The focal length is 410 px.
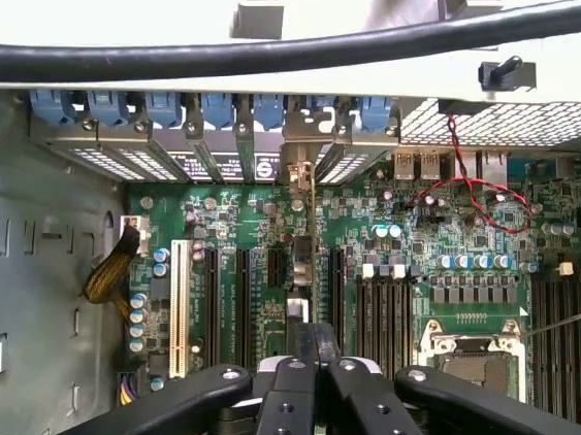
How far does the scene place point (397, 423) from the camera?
0.262 feet

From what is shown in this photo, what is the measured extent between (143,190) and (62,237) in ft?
0.278

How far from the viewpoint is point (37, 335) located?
16.8 cm

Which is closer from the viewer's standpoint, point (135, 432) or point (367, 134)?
point (135, 432)

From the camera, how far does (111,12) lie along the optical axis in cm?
29.5

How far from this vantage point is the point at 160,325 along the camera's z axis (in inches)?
10.29

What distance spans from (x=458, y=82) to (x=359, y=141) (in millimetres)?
48

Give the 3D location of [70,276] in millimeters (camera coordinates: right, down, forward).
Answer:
(-110, 30, 199)

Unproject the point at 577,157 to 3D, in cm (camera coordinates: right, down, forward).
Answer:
(19.1, -4.0, 27.3)

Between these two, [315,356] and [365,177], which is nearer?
[315,356]

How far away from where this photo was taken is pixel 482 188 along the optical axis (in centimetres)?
25.9

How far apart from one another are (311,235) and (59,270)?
0.400 ft

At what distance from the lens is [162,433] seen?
8.4 centimetres

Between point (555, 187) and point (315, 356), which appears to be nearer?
point (315, 356)

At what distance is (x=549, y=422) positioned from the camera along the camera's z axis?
0.267 feet

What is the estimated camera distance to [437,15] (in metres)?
0.312

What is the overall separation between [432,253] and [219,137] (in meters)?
0.176

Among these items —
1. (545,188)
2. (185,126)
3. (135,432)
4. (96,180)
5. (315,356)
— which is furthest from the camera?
(545,188)

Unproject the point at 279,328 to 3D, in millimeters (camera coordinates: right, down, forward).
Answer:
(-8, 74, 269)

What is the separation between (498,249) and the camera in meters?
0.285

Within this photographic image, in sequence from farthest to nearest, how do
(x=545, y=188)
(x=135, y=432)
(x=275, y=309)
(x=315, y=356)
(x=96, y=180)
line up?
(x=545, y=188) > (x=275, y=309) > (x=96, y=180) > (x=315, y=356) > (x=135, y=432)

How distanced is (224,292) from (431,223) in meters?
0.146
